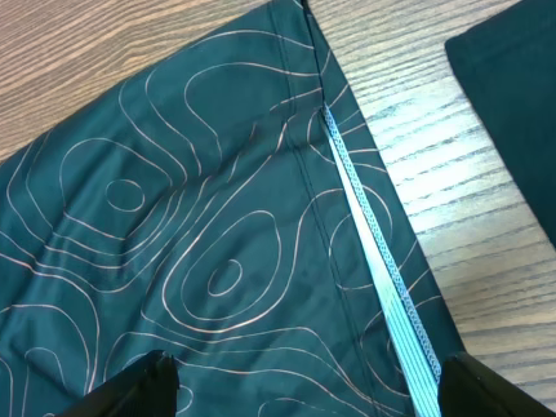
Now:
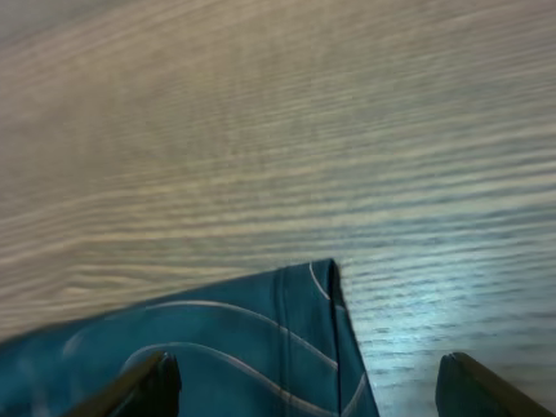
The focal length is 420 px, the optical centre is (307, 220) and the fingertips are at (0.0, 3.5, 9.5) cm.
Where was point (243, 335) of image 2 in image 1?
[255, 47]
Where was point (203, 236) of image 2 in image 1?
[213, 0]
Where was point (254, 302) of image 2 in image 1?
[259, 24]
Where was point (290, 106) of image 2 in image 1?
out of view
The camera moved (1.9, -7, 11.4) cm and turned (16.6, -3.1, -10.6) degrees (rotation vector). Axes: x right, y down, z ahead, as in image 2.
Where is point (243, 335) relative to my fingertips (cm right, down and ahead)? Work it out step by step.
Same point in image 1: (255, 47)
Lens distortion: small
Corrected for the turn = (255, 47) rotated by (-16.6, 3.1, 10.6) degrees = (300, 173)
Shift in y = 173 - 335 = -162 px
Pixels from centre = 173 - 220 = -47 px
Depth = (focal length * move down - pixels from centre * move ahead) / shift = (420 * (-7) - (-47) * 11.4) / (-162) = (-2940 - (-535.8)) / (-162) = -2404.2 / (-162) = 14.8 cm
Right of the camera = (x - centre x) * depth / focal length = (243 - 307) * 14.8 / 420 = -2.3 cm
Down from the camera = (y - centre y) * depth / focal length = (335 - 220) * 14.8 / 420 = 4.1 cm
From the fingertips = (right, down, depth) - fingertips = (-2.3, 4.1, 14.8) - (0.0, 3.5, 9.5) = (-2.3, 0.6, 5.3) cm
Would closing now pinch that exact spot? no
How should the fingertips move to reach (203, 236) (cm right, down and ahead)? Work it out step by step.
Same point in image 1: (213, 0)
Lens distortion: small
Corrected for the turn = (213, 0) rotated by (-16.6, 3.1, 10.6) degrees = (272, 129)
Shift in y = 129 - 236 = -107 px
Pixels from centre = 129 - 220 = -91 px
Depth = (focal length * move down - pixels from centre * move ahead) / shift = (420 * (-7) - (-91) * 11.4) / (-107) = (-2940 - (-1037.4)) / (-107) = -1902.6 / (-107) = 17.8 cm
Right of the camera = (x - centre x) * depth / focal length = (203 - 307) * 17.8 / 420 = -4.4 cm
Down from the camera = (y - centre y) * depth / focal length = (236 - 220) * 17.8 / 420 = 0.7 cm
From the fingertips = (right, down, depth) - fingertips = (-4.4, 0.7, 17.8) - (0.0, 3.5, 9.5) = (-4.4, -2.8, 8.3) cm
Would closing now pinch that exact spot? no
